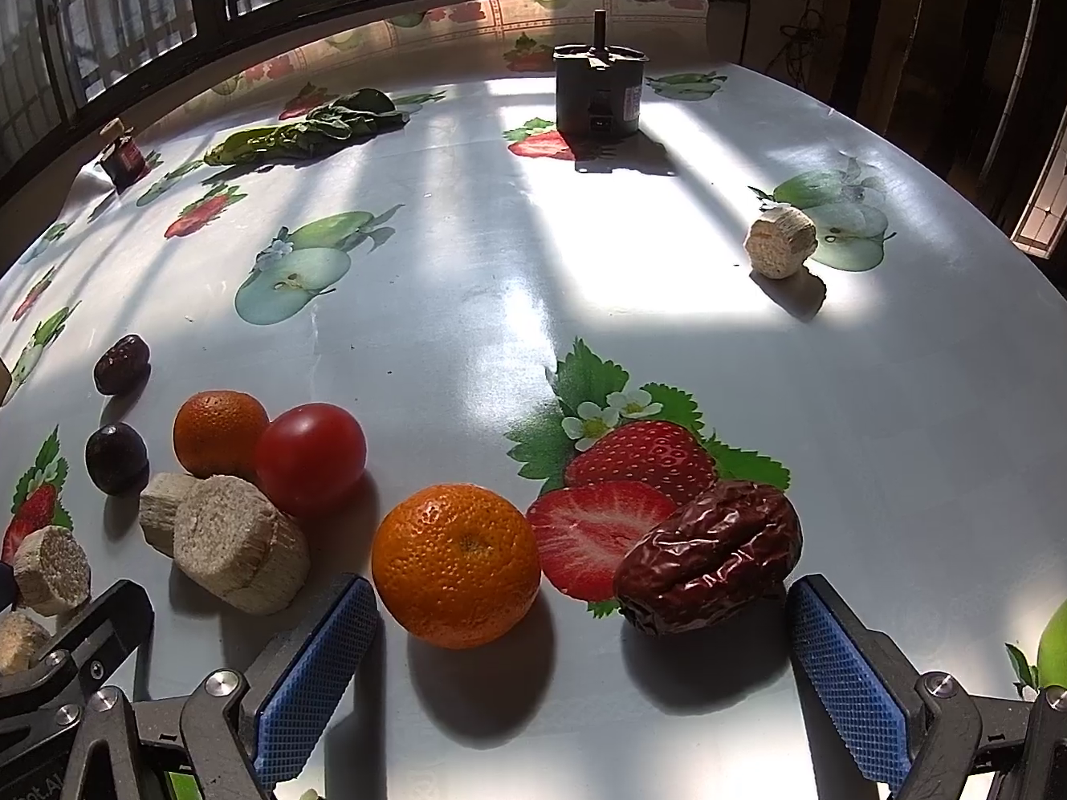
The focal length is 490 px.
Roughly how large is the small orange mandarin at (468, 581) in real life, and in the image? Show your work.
Real span ≈ 3.4 cm
Edges: (411, 495), (503, 634)
Span in pixels = √((503 - 411)² + (634 - 495)²) = 167 px
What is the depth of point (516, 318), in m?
0.170
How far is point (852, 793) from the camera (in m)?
0.079
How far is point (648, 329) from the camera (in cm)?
16.6
